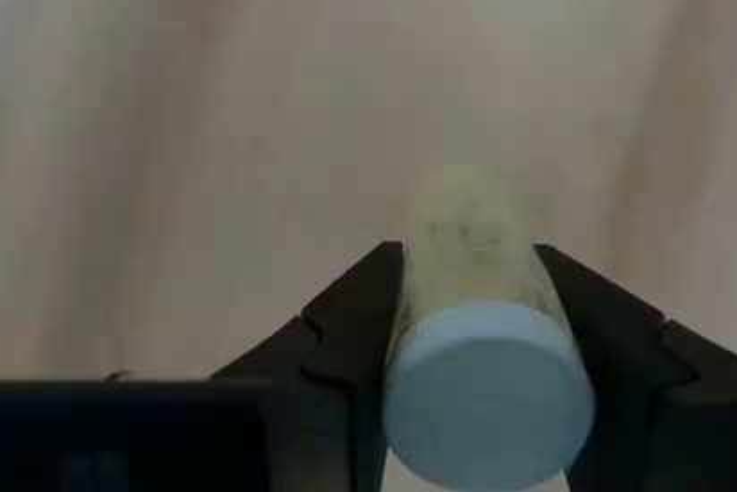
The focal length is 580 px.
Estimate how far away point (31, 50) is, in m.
0.144
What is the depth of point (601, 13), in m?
0.150
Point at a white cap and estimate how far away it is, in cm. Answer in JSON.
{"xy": [489, 398], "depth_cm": 6.5}
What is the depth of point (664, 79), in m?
0.153
